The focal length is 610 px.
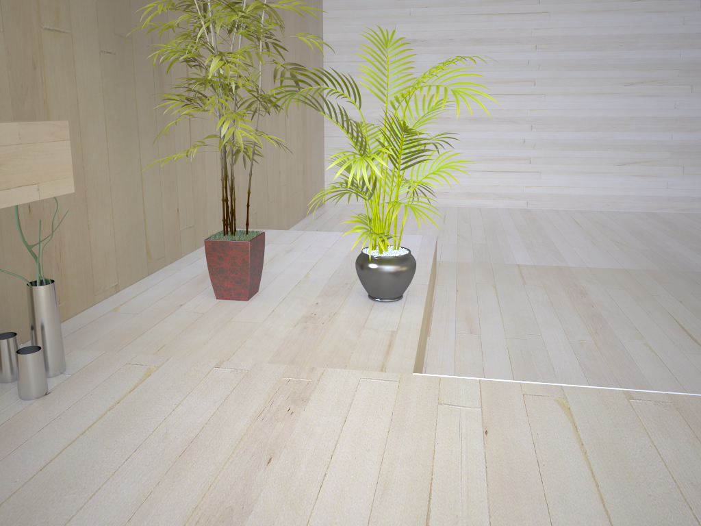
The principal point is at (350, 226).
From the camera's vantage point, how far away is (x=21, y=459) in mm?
1416

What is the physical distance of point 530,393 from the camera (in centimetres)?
174

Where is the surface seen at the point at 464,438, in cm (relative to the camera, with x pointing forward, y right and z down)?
(150, 28, 52)

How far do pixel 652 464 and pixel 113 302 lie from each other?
2.06 metres

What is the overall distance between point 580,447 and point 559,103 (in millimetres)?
5329

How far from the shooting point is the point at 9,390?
1758 millimetres

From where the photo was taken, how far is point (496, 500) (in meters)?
1.27

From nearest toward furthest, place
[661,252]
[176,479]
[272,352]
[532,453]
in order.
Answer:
[176,479], [532,453], [272,352], [661,252]

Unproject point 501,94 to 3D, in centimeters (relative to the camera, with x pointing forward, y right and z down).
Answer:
(630, 157, -137)

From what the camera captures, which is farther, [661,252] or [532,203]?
[532,203]

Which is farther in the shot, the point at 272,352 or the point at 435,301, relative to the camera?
the point at 435,301

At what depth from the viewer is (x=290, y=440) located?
4.91 ft

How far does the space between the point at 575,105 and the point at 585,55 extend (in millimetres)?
503

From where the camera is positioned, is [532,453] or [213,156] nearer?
[532,453]

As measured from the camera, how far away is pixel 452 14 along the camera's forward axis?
20.4 ft

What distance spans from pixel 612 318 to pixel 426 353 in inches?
43.4

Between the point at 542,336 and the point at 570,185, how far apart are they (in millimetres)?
3867

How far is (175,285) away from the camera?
2797mm

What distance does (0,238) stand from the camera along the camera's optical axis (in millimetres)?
1989

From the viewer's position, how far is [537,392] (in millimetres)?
1740

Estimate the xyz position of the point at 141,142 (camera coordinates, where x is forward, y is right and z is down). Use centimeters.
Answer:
(285, -98, -40)

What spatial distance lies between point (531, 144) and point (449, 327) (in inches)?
152

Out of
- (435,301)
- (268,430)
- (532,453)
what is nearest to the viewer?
(532,453)
